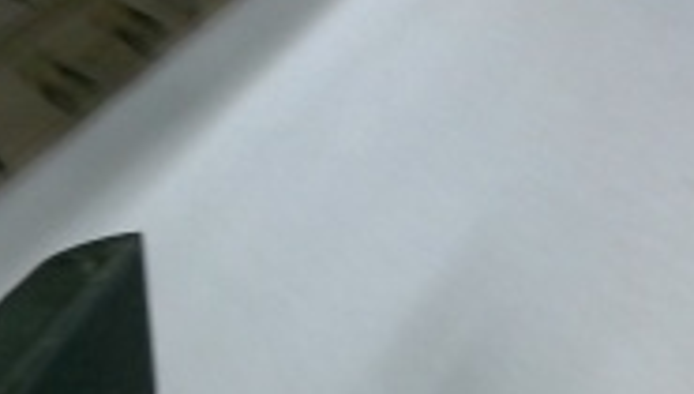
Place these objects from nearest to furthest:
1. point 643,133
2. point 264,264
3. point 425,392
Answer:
point 425,392, point 264,264, point 643,133

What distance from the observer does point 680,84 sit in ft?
0.756

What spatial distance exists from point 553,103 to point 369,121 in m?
0.052

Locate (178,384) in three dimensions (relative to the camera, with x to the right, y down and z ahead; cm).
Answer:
(-3.7, 4.2, 18.2)

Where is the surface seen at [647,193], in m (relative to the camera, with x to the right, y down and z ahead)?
(0.078, -0.001, 0.208)

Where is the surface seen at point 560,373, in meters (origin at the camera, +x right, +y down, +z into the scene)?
(0.048, 0.040, 0.180)

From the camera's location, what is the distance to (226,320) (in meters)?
0.191

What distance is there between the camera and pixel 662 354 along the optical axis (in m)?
0.181

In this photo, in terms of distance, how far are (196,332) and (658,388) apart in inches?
4.13

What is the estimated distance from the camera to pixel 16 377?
0.222 feet

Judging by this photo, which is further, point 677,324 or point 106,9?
point 106,9

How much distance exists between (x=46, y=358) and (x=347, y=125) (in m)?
0.160

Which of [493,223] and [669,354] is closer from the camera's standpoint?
[669,354]

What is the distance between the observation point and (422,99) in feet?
0.755

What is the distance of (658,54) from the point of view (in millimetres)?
237

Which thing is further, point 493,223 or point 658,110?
point 658,110

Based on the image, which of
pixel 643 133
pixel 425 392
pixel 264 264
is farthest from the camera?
pixel 643 133

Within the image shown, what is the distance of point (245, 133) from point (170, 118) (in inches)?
0.87

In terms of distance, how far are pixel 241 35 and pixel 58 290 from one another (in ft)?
0.579

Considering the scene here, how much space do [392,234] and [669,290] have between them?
0.068m

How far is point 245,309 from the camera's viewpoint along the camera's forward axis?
7.58 inches

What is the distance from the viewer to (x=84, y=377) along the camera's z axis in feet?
0.257

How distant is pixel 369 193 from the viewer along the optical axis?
212 mm
